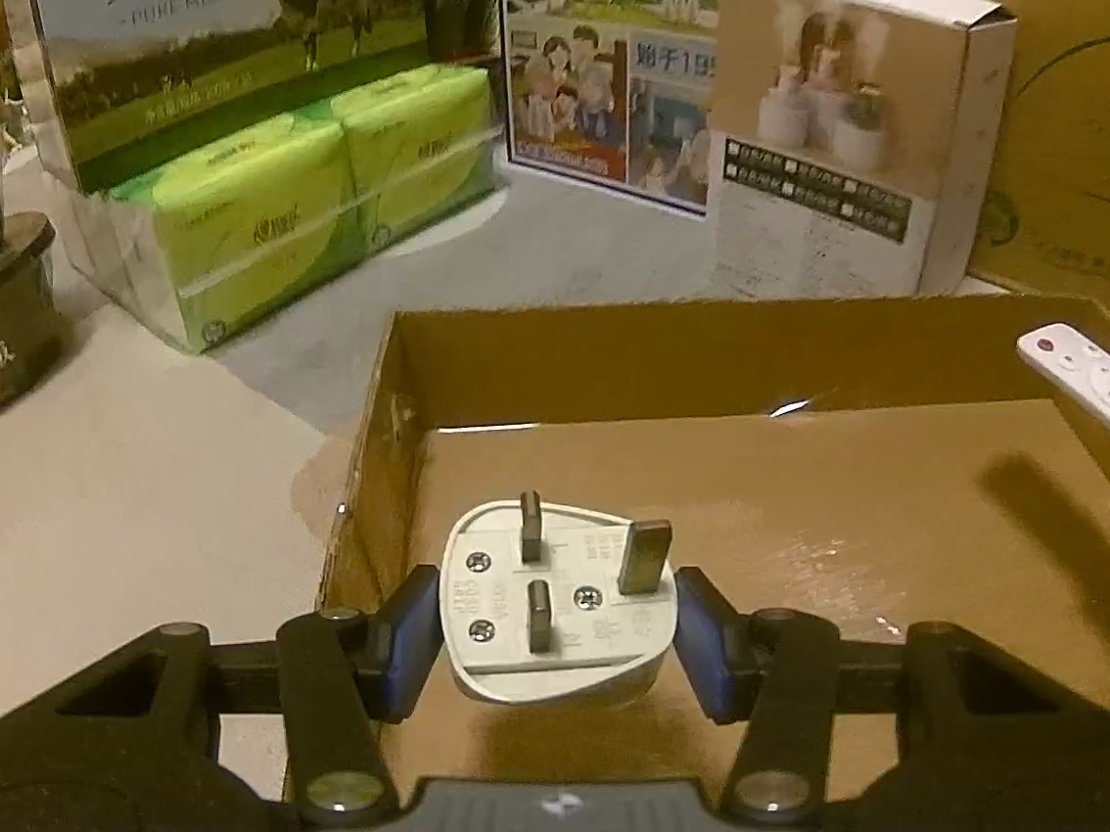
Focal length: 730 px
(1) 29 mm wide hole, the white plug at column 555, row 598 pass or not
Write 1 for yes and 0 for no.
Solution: 0
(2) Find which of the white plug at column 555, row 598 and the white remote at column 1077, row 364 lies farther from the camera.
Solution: the white remote
